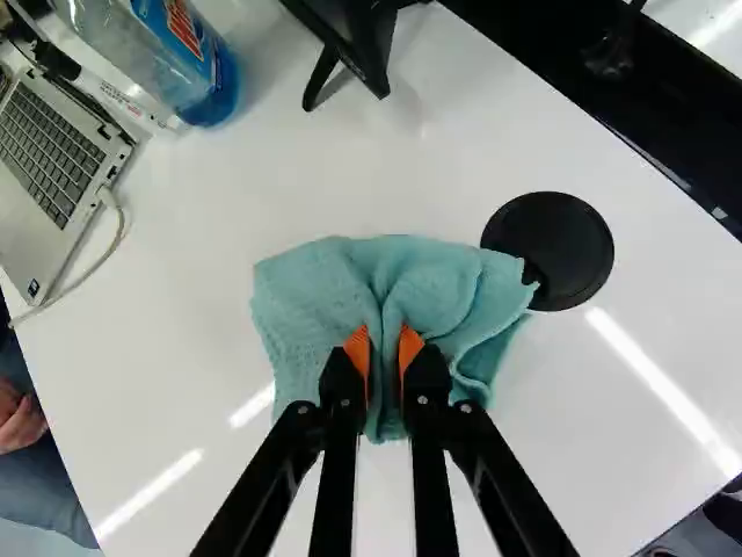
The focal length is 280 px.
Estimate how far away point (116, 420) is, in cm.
26.5
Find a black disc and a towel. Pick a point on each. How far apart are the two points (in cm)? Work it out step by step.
Black disc: pixel (550, 229), depth ≈ 20.1 cm
Towel: pixel (457, 293), depth ≈ 18.0 cm
Gap across the image ≈ 8.7 cm
Depth gap = 20.1 - 18.0 = 2.1 cm
Distance = √(gap across the image² + depth gap²) = √(8.7² + 2.1²) = 8.9 cm
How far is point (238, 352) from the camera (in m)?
0.245
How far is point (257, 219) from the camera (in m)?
0.258
